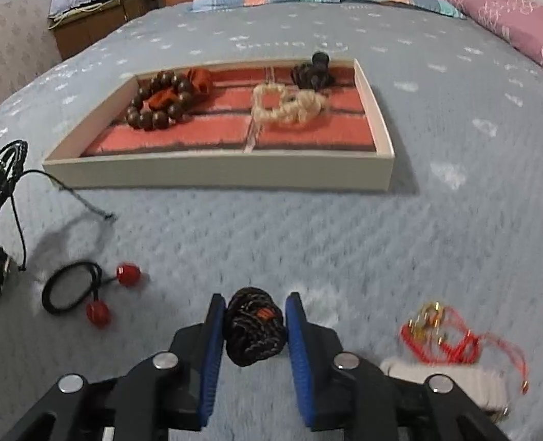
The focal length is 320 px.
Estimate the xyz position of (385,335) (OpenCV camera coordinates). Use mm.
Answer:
(64, 63, 159)

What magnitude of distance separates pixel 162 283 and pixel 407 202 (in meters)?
0.187

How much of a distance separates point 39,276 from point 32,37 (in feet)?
6.532

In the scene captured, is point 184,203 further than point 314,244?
Yes

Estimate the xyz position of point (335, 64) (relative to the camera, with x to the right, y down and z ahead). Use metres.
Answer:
(0.089, -0.208, 0.382)

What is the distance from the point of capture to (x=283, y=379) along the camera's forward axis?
146mm

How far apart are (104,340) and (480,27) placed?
151.6 centimetres

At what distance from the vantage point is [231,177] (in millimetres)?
244

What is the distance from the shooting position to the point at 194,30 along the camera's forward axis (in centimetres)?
81.9

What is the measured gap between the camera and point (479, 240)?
196mm

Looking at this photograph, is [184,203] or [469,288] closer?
[469,288]

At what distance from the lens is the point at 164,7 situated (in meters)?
1.507

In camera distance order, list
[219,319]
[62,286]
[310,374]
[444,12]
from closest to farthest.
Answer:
[310,374] → [219,319] → [62,286] → [444,12]

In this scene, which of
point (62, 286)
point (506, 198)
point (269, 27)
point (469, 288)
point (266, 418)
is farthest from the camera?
point (269, 27)

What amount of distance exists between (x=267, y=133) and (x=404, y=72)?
0.973ft

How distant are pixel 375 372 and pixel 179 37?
92.2cm

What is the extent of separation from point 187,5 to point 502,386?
176.0cm

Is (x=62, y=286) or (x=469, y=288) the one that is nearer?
(x=469, y=288)

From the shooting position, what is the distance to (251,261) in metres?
0.201

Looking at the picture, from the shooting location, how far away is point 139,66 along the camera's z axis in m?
0.573

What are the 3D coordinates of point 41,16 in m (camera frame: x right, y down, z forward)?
(-1.411, -1.283, 1.261)

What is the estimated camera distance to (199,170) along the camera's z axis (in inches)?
9.52

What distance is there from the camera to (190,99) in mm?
345
